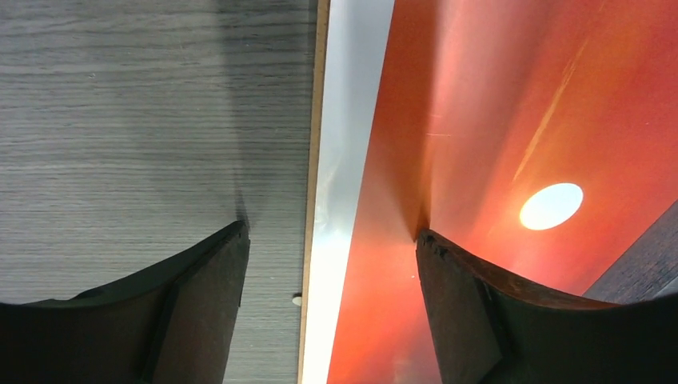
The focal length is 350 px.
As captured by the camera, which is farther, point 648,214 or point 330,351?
point 330,351

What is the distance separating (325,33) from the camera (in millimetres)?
98

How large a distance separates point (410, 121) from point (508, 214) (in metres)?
0.064

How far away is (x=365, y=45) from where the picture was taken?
0.326 feet

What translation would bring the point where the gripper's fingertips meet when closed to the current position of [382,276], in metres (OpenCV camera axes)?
(0.025, 0.023, 0.021)

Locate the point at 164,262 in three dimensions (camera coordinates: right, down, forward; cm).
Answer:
(-5.0, 2.0, 9.9)

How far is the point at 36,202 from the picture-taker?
138 millimetres

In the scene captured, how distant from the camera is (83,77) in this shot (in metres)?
0.105

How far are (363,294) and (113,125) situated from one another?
13.4 centimetres

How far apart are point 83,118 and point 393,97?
0.103 m

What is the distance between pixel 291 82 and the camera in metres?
0.108

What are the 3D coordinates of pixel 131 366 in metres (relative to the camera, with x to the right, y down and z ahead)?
(-0.041, 0.034, 0.067)

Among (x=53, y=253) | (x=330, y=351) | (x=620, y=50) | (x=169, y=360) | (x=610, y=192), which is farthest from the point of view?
(x=330, y=351)

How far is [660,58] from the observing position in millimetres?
103

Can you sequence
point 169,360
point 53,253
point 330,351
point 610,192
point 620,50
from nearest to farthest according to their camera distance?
point 169,360
point 620,50
point 610,192
point 53,253
point 330,351

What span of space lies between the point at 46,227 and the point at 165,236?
0.050m

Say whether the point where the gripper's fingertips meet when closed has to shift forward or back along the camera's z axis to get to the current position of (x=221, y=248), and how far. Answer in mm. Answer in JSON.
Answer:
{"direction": "back", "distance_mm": 34}

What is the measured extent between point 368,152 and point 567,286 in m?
0.138

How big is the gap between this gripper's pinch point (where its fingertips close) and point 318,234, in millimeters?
6

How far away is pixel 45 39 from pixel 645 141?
7.76 inches

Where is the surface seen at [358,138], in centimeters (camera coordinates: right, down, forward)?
(0.7, -1.9, 12.0)

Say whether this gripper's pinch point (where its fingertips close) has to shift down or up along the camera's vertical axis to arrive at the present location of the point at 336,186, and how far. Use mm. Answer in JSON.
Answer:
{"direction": "up", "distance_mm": 21}

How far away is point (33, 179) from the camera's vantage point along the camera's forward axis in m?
0.131

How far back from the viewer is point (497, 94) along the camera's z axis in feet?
0.360

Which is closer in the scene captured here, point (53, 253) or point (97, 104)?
point (97, 104)

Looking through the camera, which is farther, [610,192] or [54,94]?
[610,192]

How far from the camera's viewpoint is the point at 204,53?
0.102m
